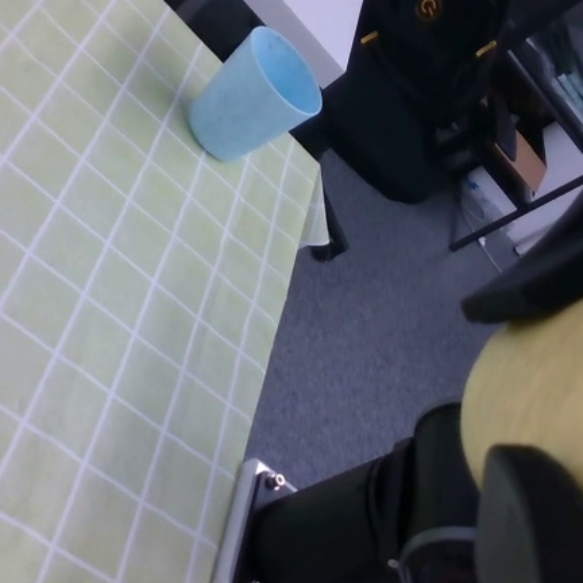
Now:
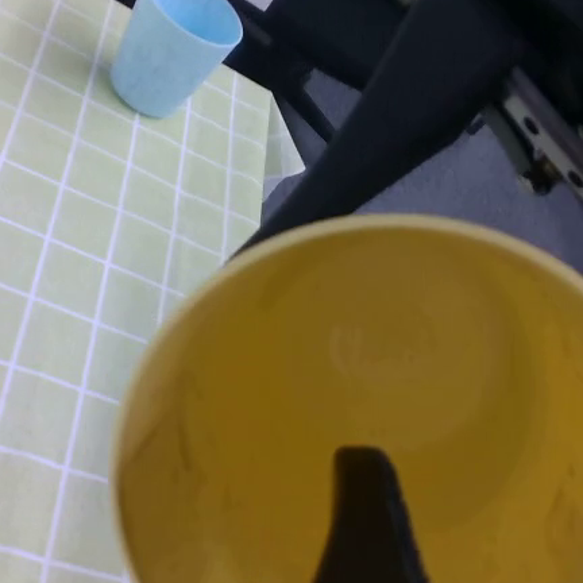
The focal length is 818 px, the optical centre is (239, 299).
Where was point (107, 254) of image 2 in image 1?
[155, 273]
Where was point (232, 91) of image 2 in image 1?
[288, 154]
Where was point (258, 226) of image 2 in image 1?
[288, 283]
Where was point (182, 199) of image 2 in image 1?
[228, 240]
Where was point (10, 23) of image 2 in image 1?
[111, 38]
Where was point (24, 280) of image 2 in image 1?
[81, 277]
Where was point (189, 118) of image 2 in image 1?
[247, 168]
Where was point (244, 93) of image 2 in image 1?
[297, 160]
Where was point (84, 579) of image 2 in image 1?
[81, 574]
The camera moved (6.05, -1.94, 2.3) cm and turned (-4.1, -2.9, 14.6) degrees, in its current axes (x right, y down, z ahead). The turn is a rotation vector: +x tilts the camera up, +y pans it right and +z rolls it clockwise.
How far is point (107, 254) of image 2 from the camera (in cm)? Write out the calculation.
Match in image 1: (155, 273)
Lens distortion: small
With the camera's turn undone = (155, 273) rotated by (4.1, 2.9, -14.6) degrees = (185, 232)
Parallax in x = 185 - 107 = 78 px
Pixels from centre = 185 - 239 = -54 px
Depth = (focal length × move right - pixels from centre × move ahead) / parallax = (818 × 6.05 - (-54) × 2.3) / 78 = (4948.9 - (-124.2)) / 78 = 5073.1 / 78 = 65.0 cm
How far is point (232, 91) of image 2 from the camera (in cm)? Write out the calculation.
Match in image 1: (288, 154)
Lens distortion: small
With the camera's turn undone = (288, 154) rotated by (4.1, 2.9, -14.6) degrees = (284, 80)
Parallax in x = 284 - 232 = 52 px
Pixels from centre = 284 - 239 = 45 px
Depth = (focal length × move right - pixels from centre × move ahead) / parallax = (818 × 6.05 - 45 × 2.3) / 52 = (4948.9 - 103.5) / 52 = 4845.4 / 52 = 93.2 cm
